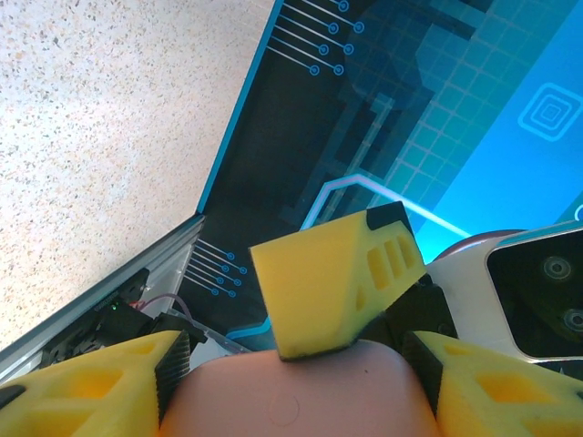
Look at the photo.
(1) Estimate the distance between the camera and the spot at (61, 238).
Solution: 335 mm
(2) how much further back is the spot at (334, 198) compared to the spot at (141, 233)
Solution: 198 mm
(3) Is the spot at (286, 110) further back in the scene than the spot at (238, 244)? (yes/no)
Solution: No
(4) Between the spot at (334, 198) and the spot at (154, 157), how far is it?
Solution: 373 mm
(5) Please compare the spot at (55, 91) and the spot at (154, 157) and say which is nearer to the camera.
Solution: The spot at (55, 91)
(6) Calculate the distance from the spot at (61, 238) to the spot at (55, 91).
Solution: 149 mm
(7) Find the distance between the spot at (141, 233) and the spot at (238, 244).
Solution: 297 mm
